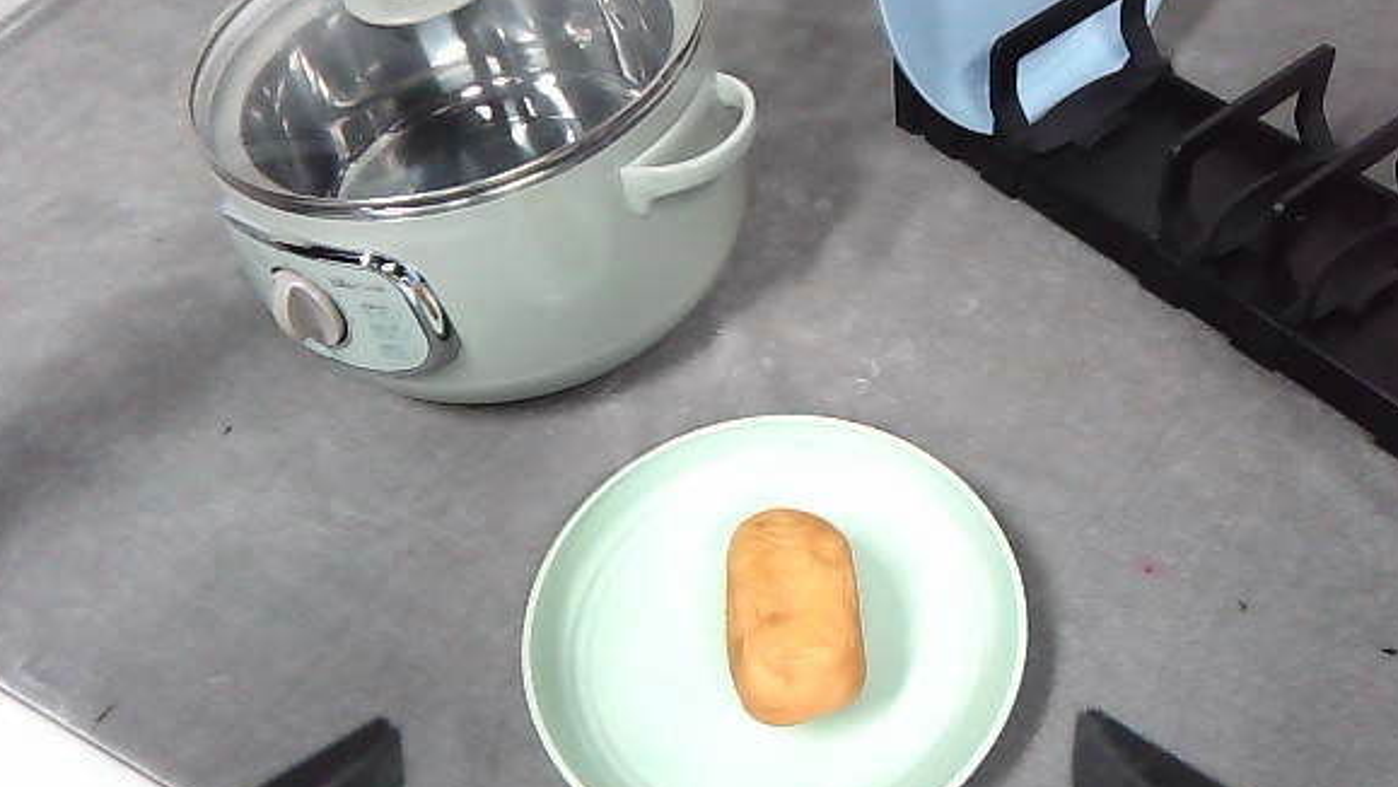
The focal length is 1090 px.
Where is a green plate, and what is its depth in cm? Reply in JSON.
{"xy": [645, 727], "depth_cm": 43.0}
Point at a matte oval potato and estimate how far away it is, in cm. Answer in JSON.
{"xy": [795, 614], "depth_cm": 39.7}
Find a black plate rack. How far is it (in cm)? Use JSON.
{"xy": [1213, 237], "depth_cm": 51.2}
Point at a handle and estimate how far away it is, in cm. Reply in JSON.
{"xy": [650, 179], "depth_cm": 45.3}
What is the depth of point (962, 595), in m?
0.441
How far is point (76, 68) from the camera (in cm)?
79.2
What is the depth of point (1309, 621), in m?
0.427
